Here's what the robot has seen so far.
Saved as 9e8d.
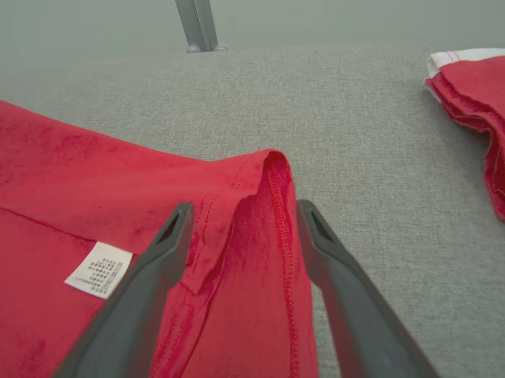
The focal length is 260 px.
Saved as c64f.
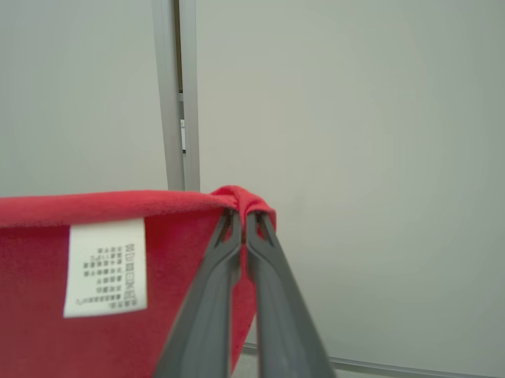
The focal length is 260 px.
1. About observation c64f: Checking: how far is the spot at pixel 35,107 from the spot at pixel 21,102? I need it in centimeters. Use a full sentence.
The 3D distance between the spot at pixel 35,107 and the spot at pixel 21,102 comes to 4.3cm.
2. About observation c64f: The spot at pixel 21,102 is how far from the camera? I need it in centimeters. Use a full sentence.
The distance from the camera to the spot at pixel 21,102 is 57.9cm.
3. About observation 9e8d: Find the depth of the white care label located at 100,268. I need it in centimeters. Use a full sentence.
The photo places the white care label located at 100,268 at a depth of 14.5cm.
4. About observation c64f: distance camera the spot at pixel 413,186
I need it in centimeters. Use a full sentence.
The scene depth at the spot at pixel 413,186 is 56.5cm.
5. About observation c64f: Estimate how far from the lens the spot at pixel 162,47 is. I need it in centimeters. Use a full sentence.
Seen from the camera, the spot at pixel 162,47 lies at a depth of 51.1cm.
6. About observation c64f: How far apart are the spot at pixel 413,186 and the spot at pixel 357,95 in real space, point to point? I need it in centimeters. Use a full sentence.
The spot at pixel 357,95 lies at a distance from the spot at pixel 413,186 of about 22.8cm.
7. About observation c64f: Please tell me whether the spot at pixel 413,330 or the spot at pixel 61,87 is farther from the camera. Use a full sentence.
Comparing the spot at pixel 61,87 and the spot at pixel 413,330, the more distant object is the spot at pixel 413,330.
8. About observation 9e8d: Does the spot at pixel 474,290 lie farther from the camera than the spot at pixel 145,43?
no
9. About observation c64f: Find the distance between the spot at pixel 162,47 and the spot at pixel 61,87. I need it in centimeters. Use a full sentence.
The distance from the spot at pixel 162,47 to the spot at pixel 61,87 is 26.6cm.
